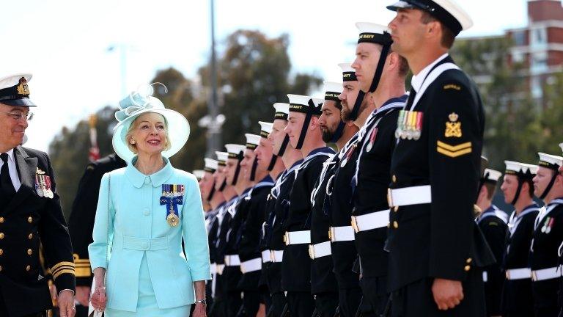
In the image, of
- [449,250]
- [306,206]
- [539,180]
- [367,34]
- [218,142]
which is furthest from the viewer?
[218,142]

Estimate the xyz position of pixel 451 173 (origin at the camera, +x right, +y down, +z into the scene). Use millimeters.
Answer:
(875, 77, 11422)

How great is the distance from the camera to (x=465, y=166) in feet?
37.6

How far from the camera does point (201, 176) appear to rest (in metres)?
39.6

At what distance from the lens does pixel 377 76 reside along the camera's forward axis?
48.5 ft

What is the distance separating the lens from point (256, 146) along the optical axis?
27.4 metres

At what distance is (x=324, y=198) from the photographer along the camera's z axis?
53.7 ft

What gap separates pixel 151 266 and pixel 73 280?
1.02 m

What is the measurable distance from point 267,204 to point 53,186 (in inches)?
203

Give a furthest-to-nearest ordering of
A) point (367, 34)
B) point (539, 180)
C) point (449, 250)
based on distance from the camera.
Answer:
point (539, 180)
point (367, 34)
point (449, 250)

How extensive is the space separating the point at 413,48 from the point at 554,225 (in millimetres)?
9719

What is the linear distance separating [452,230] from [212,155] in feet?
162

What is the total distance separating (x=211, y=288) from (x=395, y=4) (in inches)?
669

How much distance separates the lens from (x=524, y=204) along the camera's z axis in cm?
2662

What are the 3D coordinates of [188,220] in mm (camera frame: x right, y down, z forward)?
(-652, 436, 15648)

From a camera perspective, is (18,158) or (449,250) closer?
(449,250)

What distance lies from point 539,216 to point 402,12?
10556 mm

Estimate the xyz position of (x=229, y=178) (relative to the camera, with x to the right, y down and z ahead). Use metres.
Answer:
(-0.69, 0.27, 29.66)

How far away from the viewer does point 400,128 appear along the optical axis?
12.2m

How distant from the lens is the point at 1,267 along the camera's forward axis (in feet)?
50.3

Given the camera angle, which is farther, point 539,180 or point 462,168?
point 539,180

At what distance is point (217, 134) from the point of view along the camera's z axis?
65187mm

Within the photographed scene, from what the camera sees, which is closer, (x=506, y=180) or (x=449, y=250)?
(x=449, y=250)
